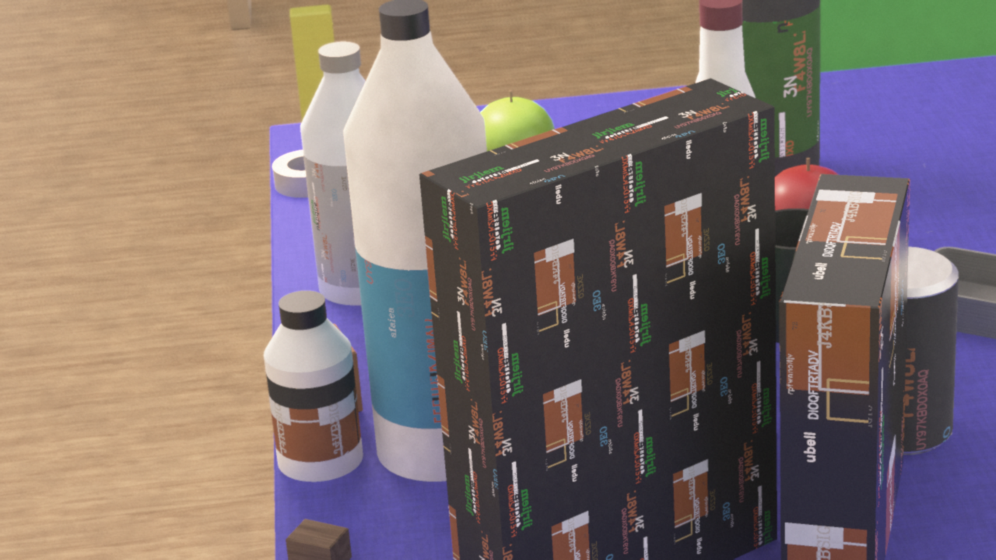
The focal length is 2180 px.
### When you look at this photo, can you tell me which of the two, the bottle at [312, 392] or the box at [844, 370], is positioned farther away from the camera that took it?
the bottle

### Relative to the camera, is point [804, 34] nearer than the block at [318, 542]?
no

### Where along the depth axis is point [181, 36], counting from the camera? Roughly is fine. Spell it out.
four hundred eighty-five centimetres

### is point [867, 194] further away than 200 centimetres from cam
no

